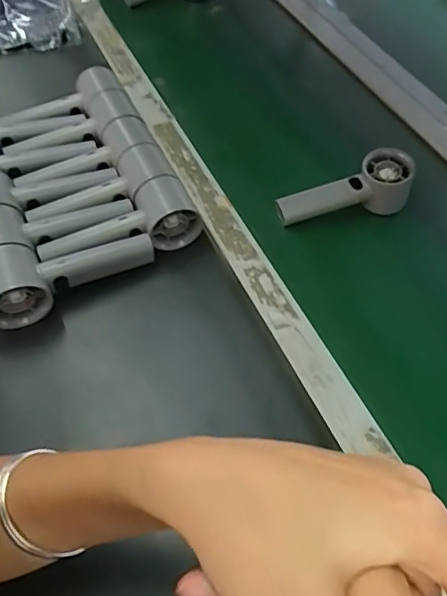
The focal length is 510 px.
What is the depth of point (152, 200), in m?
0.48
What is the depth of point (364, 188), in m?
0.57
